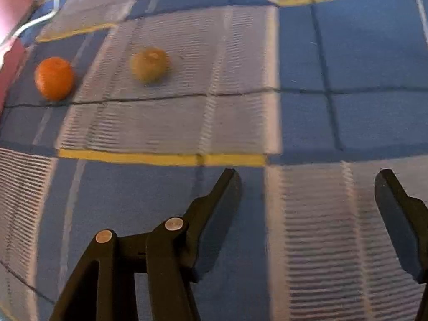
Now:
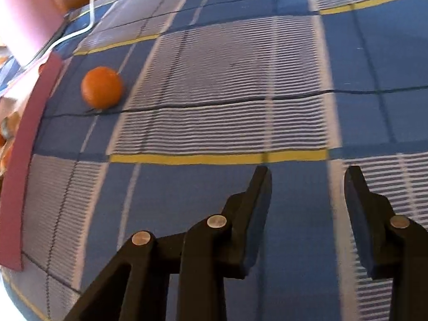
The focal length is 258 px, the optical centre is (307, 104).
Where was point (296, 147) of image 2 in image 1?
[234, 150]
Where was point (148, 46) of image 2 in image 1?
[103, 34]
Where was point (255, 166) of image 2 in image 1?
[193, 168]
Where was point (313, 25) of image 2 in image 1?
[268, 17]
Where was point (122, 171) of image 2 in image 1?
[68, 166]
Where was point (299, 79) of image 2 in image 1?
[245, 75]
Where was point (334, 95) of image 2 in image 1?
[279, 94]
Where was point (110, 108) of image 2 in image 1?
[62, 99]
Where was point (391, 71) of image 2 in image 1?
[345, 70]
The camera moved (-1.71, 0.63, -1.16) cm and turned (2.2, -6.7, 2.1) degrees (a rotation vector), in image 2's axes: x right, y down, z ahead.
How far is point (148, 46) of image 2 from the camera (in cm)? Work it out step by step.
Match in image 1: (103, 34)
Lens distortion: too large to triangulate
Depth ≈ 24.0 cm
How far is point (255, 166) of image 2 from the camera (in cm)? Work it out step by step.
Match in image 1: (193, 168)
Lens distortion: too large to triangulate
Depth ≈ 14.6 cm
